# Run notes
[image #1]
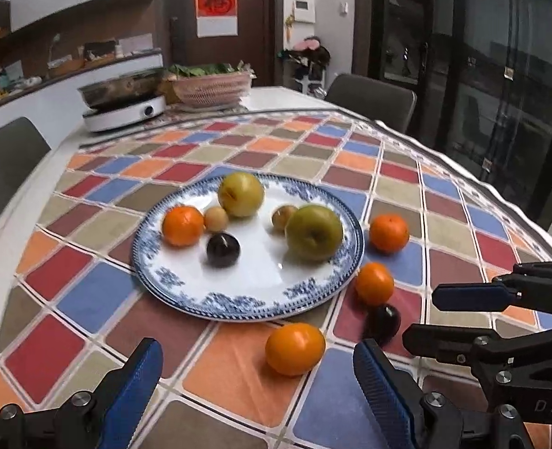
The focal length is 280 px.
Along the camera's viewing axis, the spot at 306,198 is 0.32 m out.
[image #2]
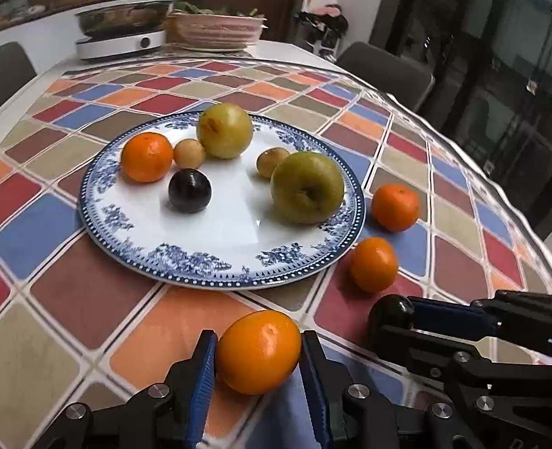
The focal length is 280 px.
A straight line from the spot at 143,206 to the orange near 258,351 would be 0.13 m long.
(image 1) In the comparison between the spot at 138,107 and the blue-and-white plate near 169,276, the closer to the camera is the blue-and-white plate near 169,276.
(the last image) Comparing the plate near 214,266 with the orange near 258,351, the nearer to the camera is the orange.
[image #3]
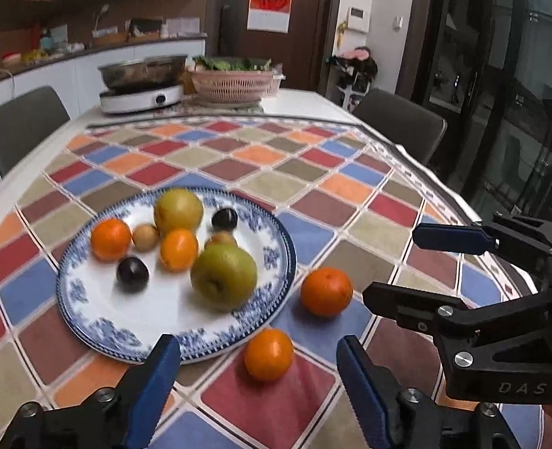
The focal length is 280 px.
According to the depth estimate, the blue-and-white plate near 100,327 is 0.17 m from the camera.
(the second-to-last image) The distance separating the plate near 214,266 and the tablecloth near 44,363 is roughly 0.11 m.
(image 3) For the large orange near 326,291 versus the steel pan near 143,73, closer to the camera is the large orange.
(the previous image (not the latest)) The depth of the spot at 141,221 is 0.17 m.
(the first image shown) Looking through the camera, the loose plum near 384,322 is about 0.18 m away.
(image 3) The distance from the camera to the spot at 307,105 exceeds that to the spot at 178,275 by 0.64 m.
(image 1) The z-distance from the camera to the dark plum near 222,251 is 0.23 m.
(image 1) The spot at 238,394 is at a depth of 0.15 m.
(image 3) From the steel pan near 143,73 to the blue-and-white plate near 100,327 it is 0.66 m.
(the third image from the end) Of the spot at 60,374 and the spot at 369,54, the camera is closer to the spot at 60,374.
